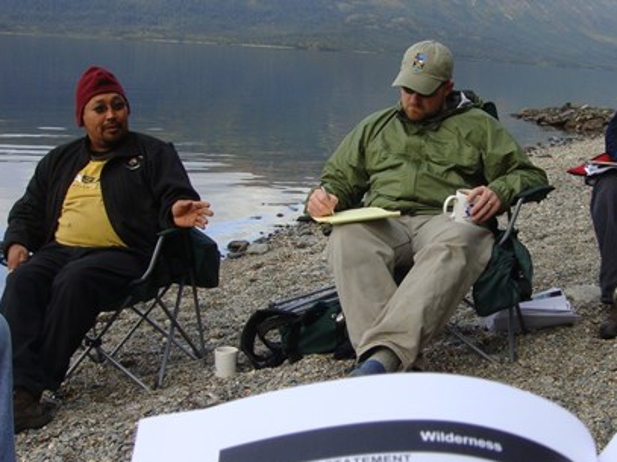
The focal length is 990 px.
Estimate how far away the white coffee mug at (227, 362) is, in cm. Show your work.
Edges: (226, 345), (226, 378)
True span ~ 14.2 cm
Span in the image = 378 - 345 = 33 px
Distance from the camera = focal length * true span / span in the image = 990 * 14.2 / 33 = 426.0 cm
